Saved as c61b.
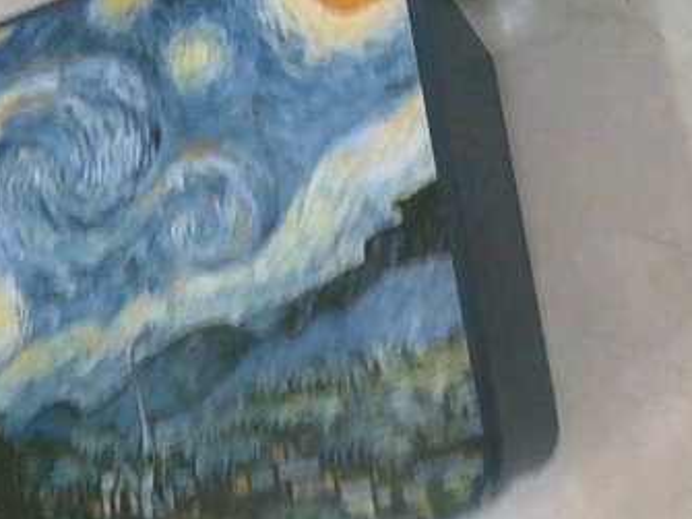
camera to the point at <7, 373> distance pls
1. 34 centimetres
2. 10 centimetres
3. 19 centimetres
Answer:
3
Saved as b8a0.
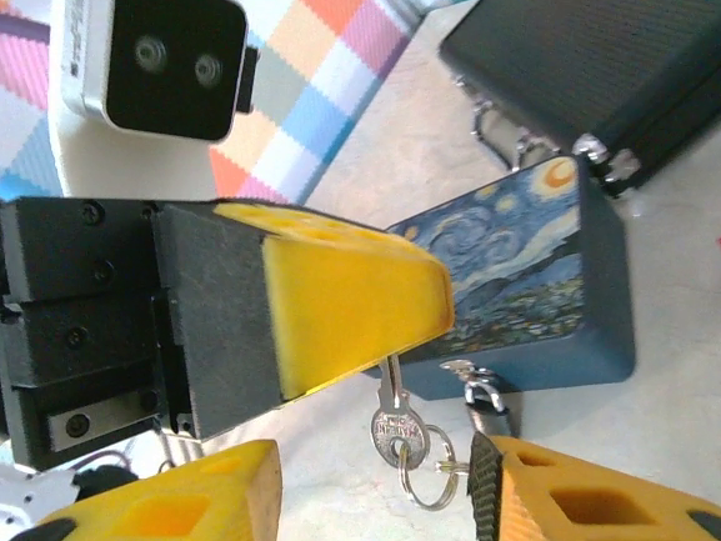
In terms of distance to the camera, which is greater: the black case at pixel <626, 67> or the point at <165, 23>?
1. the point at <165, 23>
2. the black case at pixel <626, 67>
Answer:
2
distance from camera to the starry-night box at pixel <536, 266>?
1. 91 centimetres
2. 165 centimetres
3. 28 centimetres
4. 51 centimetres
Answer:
3
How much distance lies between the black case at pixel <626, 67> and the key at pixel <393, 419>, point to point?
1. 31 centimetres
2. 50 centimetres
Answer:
1
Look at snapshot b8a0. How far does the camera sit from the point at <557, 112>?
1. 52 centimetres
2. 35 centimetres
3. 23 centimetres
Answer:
2
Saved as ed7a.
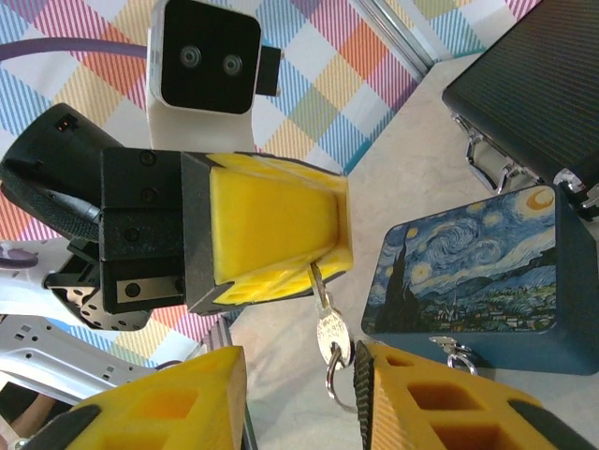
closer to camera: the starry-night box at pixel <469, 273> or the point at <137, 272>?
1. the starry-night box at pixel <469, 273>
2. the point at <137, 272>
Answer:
2
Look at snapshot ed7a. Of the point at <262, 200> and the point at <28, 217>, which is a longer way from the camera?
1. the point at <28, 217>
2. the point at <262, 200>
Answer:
1
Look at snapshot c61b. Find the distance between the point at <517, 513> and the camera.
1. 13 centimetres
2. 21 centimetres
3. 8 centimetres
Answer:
2
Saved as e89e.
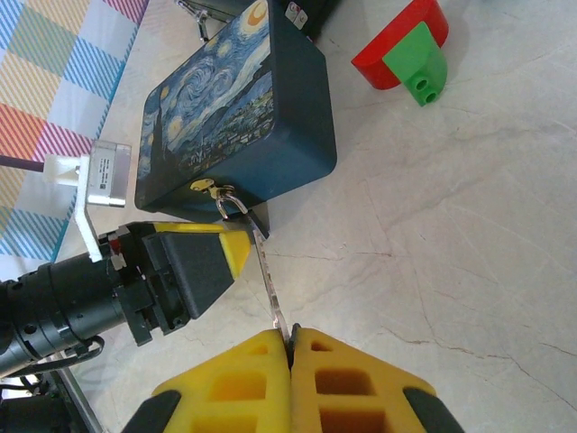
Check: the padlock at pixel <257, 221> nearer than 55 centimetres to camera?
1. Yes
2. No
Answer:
1
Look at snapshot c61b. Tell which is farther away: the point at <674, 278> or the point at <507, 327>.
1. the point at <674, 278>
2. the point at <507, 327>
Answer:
1
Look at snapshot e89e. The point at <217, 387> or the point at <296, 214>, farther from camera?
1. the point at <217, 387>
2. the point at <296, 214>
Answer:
2
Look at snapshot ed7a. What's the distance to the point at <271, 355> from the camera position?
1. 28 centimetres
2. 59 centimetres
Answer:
2
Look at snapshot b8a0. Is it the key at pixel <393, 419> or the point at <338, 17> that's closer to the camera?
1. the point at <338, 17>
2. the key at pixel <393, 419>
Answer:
2
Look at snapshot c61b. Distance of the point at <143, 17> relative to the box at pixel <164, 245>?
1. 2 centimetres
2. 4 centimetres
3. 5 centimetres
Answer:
3
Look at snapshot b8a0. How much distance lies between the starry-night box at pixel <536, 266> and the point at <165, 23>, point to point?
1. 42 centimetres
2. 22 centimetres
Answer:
2
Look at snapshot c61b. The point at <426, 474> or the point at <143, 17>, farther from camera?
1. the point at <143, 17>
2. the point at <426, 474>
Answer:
1
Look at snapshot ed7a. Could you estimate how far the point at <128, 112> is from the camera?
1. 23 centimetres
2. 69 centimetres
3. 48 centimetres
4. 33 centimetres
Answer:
2
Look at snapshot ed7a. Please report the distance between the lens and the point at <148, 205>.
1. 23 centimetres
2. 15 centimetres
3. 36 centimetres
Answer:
2
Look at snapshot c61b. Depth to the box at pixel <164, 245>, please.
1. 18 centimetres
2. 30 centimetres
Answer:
1
